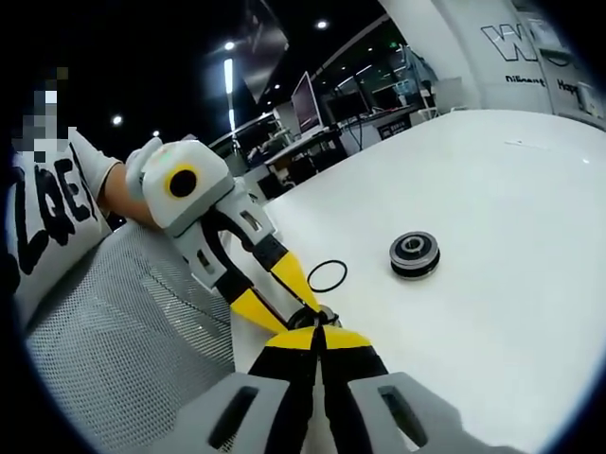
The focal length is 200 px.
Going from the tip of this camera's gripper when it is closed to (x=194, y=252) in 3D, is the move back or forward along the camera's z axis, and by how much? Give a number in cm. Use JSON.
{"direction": "forward", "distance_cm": 2.0}

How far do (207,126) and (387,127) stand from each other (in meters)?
3.767

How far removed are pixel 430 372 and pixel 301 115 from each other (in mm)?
948

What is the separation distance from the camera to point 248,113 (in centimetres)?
389.2

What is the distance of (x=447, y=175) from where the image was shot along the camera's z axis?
0.243m

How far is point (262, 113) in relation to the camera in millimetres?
4031

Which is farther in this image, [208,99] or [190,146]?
[208,99]

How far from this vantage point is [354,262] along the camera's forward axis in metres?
0.194

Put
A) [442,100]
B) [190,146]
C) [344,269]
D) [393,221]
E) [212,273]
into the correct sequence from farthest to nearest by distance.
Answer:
[442,100] → [393,221] → [344,269] → [212,273] → [190,146]

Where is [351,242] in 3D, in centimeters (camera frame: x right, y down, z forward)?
(4.5, 1.1, 22.5)

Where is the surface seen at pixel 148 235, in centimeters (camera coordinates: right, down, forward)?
(-24.1, 0.5, 22.2)

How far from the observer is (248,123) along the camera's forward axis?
3.916m

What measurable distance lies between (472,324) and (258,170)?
147.21 inches

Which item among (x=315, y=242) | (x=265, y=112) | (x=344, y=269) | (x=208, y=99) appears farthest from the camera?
(x=265, y=112)

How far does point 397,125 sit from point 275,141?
2.440 metres

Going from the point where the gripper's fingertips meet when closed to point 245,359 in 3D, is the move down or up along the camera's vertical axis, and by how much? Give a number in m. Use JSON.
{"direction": "down", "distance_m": 0.051}

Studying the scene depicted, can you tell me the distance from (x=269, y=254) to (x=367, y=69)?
4.030 m

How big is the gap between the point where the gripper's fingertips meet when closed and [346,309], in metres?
0.034

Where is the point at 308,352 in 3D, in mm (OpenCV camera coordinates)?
(-2, 51, 74)

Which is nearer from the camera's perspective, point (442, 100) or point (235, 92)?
point (442, 100)

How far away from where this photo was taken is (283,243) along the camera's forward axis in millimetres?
305

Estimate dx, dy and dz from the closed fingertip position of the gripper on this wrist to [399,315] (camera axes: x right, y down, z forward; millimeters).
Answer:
(57, -4, -3)

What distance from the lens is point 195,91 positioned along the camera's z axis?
2.279 m

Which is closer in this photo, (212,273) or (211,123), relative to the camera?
(212,273)

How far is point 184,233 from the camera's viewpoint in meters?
0.151

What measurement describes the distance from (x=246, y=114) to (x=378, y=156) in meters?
4.588

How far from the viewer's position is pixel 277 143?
11.759ft
